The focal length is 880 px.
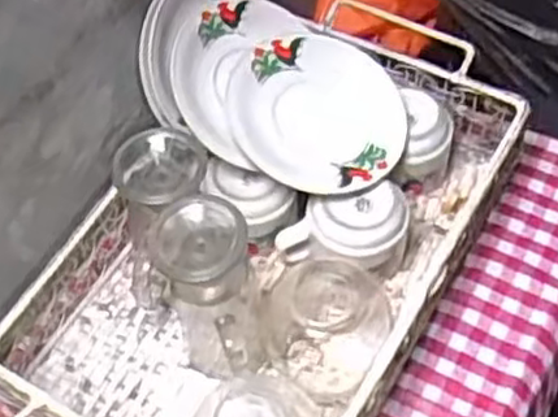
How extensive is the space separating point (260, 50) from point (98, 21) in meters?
0.15

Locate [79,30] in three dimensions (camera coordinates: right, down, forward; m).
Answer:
(-0.141, -0.127, 0.610)

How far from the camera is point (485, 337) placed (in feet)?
2.29

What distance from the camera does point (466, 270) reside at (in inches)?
28.73

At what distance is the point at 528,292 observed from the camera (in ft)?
2.36

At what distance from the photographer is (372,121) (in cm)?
72.2

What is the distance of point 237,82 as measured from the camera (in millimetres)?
708

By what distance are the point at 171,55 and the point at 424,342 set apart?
29.9 cm

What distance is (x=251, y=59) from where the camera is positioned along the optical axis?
0.72 meters

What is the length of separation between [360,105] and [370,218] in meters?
0.10

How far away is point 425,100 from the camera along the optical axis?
0.75 metres

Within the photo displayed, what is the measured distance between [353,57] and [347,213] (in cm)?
14.3

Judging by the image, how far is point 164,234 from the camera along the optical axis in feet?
2.01

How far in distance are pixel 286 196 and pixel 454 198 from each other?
0.17 metres

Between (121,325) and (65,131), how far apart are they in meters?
0.17

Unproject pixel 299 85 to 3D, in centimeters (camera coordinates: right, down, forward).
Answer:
(1.7, -10.3, 72.3)

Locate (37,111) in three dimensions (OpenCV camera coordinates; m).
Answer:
(-0.171, -0.069, 0.607)

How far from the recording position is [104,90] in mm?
675
